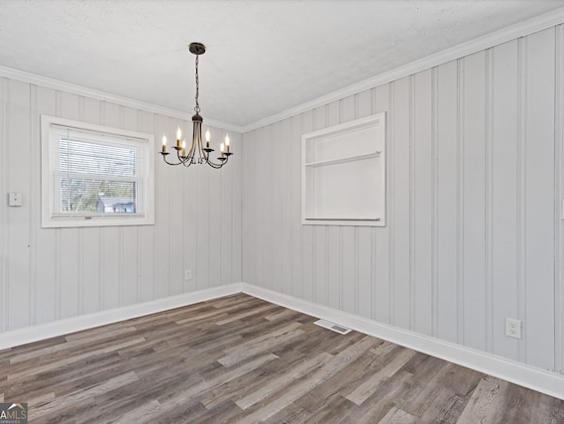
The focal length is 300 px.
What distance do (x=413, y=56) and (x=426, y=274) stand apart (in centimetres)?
185

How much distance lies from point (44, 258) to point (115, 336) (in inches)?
39.6

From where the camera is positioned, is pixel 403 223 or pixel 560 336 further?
pixel 403 223

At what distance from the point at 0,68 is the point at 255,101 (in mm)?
2332

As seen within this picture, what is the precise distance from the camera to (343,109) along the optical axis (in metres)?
3.22

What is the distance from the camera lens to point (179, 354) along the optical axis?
8.34 feet

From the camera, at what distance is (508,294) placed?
2.17 meters

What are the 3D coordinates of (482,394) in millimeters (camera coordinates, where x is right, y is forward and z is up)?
(1319, 1976, -1201)

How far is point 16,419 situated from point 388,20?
3417 mm

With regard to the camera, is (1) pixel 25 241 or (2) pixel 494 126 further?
(1) pixel 25 241

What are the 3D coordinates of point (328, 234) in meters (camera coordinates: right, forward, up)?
(0.53, 3.39, -0.26)

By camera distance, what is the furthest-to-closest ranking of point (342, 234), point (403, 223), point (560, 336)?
point (342, 234) → point (403, 223) → point (560, 336)

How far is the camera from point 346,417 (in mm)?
1781

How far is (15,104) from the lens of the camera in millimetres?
2739

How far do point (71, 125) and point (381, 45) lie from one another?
302 cm

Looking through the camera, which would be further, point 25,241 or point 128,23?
point 25,241

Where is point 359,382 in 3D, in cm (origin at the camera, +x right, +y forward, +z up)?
(55, 213, -121)

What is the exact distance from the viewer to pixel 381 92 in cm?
288

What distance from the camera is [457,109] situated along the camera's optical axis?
241cm

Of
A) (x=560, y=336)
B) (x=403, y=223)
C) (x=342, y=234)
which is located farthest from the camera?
(x=342, y=234)

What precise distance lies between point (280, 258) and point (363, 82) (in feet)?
7.56

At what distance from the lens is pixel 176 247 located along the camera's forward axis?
3814mm

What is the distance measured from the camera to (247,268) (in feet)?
14.7
